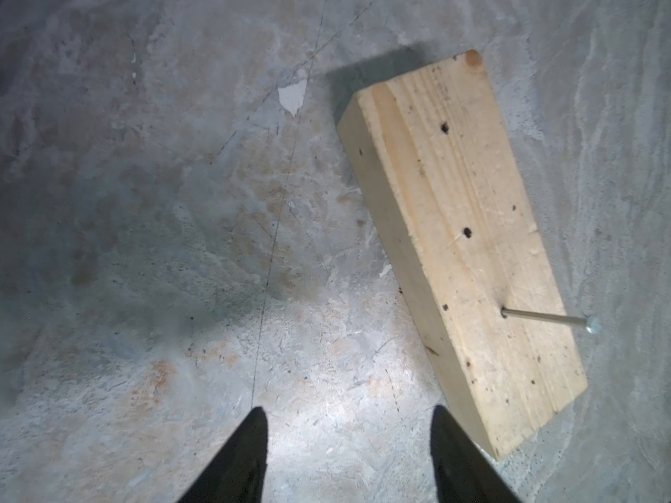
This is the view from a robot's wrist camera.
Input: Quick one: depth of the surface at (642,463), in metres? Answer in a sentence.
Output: From the lens, the surface at (642,463) is about 0.234 metres away.
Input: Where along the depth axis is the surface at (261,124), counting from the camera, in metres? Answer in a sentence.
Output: Looking through the camera, the surface at (261,124) is about 0.165 metres away.
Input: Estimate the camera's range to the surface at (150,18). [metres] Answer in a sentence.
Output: From the lens, the surface at (150,18) is about 0.155 metres away.
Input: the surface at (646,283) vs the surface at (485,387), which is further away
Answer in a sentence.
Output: Between the surface at (646,283) and the surface at (485,387), the more distant from the lens is the surface at (646,283).
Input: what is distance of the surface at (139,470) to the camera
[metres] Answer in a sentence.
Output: The surface at (139,470) sits 0.148 metres from the camera.
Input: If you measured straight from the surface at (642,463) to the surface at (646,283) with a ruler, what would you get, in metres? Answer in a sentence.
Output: The distance separating the surface at (642,463) and the surface at (646,283) is roughly 0.149 metres.
